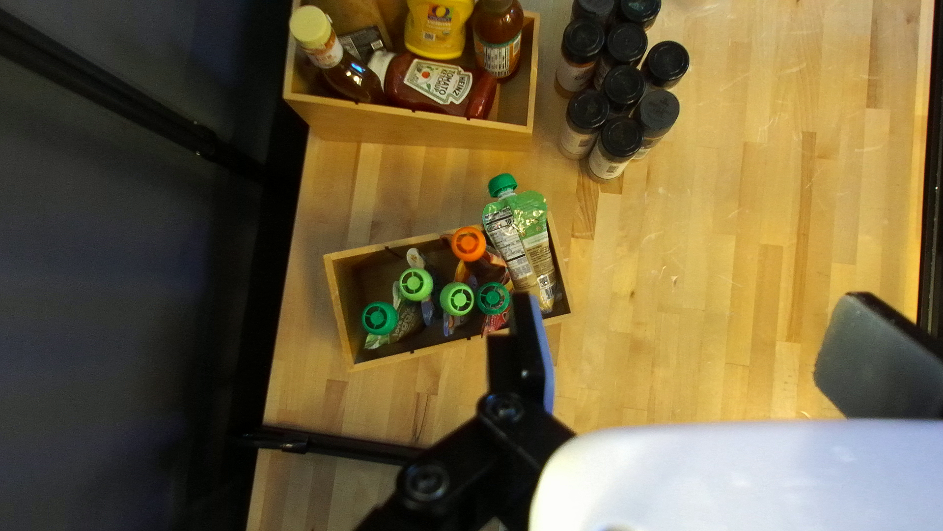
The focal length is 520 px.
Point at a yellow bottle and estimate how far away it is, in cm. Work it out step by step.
Position in the image: (443, 28)
Endpoints: (404, 29), (464, 29)
Span in pixels = 464 - 404 = 60 px
Physical span ~ 7.0 cm
Depth = focal length * physical span / span in pixels = 520 * 7.0 / 60 = 60.7 cm
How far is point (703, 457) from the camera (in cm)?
7.6
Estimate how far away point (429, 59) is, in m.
0.619
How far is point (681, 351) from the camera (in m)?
0.624
